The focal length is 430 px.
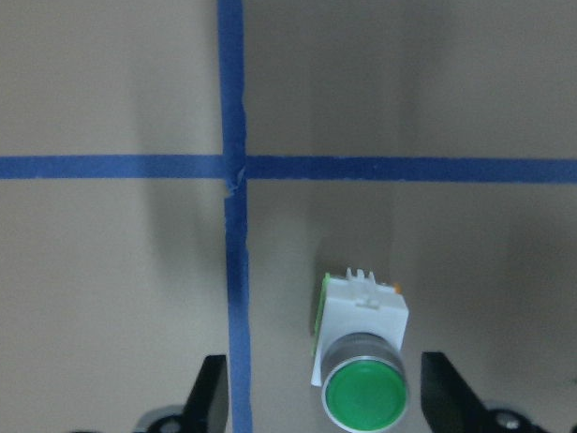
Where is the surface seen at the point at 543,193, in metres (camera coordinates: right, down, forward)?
(0.105, -0.009, 0.177)

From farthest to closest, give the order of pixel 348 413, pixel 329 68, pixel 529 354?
pixel 529 354 > pixel 329 68 > pixel 348 413

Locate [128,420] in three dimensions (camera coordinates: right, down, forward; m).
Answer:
(-0.079, 0.101, 0.216)

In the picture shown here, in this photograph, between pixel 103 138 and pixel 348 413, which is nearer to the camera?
pixel 348 413

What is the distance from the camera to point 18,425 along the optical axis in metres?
0.221

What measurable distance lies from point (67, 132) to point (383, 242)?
14.3cm

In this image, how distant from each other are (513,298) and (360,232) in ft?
0.240

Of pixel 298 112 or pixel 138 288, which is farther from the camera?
pixel 138 288

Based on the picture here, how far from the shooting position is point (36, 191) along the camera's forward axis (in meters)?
0.192

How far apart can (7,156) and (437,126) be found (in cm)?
18.4

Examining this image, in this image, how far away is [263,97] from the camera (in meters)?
0.176

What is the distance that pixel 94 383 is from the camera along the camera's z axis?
0.212m

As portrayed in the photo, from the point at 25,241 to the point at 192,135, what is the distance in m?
0.093

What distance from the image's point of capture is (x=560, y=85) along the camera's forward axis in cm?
16.7

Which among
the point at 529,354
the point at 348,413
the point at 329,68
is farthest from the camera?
the point at 529,354

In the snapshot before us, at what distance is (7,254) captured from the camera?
0.200m

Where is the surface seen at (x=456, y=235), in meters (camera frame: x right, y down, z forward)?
(0.071, 0.008, 0.184)

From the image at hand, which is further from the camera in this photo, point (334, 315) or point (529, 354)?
point (529, 354)

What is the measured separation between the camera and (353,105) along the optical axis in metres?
0.174

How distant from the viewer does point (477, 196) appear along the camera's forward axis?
17.9cm

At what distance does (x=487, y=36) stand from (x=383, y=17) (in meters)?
0.040

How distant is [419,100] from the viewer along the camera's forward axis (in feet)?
0.563

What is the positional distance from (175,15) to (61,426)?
0.672ft
